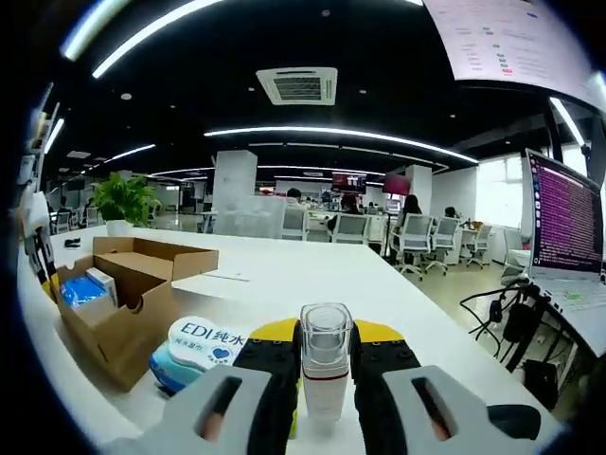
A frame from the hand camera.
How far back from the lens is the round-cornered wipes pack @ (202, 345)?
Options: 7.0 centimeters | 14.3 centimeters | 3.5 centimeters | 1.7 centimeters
14.3 centimeters
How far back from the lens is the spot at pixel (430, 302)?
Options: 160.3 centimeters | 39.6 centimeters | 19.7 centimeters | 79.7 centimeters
39.6 centimeters
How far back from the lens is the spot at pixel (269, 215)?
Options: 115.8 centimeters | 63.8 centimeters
115.8 centimeters
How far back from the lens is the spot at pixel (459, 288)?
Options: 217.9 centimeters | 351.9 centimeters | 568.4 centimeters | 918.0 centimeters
217.9 centimeters
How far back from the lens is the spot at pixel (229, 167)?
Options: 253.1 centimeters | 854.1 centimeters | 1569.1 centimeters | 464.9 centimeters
464.9 centimeters
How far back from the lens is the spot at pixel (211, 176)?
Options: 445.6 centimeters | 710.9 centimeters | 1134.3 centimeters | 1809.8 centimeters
445.6 centimeters
